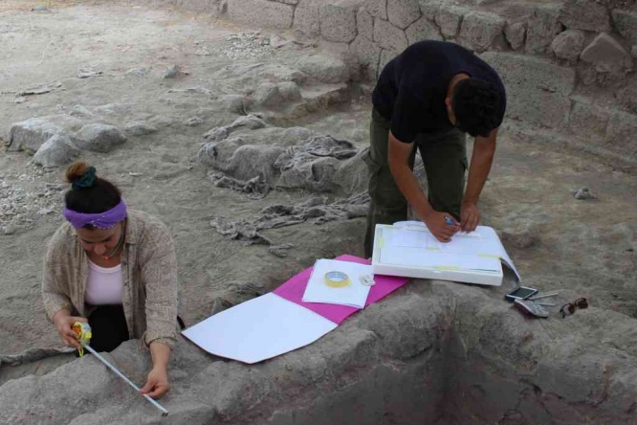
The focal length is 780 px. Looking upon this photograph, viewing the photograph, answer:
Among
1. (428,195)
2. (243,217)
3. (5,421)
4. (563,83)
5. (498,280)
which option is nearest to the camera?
(5,421)

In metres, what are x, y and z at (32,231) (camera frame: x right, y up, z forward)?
(-1.75, -0.11, 4.80)

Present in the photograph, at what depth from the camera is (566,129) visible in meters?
6.00

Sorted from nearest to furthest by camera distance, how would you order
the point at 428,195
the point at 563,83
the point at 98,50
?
the point at 428,195 → the point at 563,83 → the point at 98,50

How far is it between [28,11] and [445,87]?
8.33 m

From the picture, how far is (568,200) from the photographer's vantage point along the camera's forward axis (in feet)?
17.1

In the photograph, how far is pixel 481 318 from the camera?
9.83ft

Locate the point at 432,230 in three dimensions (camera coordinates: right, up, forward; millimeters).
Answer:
(495, -77, 3376)

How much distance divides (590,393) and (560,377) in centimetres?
11

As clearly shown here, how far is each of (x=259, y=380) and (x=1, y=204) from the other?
10.0 ft

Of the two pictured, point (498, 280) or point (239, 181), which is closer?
point (498, 280)

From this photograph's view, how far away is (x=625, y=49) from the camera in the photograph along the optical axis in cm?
564

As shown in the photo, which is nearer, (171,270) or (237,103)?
(171,270)

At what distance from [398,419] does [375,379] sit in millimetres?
250

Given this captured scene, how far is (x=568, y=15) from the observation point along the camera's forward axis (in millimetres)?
5819

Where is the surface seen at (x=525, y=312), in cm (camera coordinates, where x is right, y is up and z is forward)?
(80, -39, 301)

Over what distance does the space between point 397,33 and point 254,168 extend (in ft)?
7.80

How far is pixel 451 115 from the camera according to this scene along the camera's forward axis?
9.98 ft

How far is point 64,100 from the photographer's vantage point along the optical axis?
6915mm

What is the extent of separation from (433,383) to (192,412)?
1060 mm

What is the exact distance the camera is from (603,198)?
5226 millimetres

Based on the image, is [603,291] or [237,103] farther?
[237,103]

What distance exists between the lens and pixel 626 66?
223 inches
